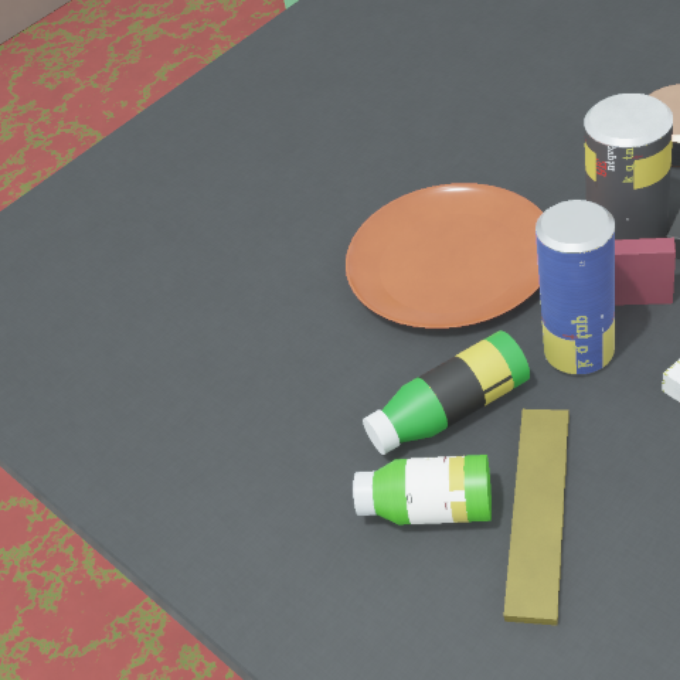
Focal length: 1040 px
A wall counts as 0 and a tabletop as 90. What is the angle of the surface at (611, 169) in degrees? 0
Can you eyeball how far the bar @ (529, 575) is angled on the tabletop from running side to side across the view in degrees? 79
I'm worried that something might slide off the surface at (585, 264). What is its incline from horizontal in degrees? 90
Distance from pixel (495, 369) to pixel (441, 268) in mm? 158
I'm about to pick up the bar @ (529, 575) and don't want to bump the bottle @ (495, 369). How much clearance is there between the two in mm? 17
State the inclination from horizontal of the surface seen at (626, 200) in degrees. 90
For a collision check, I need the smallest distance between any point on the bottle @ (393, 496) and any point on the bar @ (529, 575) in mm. 14
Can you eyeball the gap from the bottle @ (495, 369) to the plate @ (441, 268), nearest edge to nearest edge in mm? 29
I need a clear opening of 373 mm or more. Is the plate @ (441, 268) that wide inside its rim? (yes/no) No.
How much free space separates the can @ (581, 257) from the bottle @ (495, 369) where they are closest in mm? 25
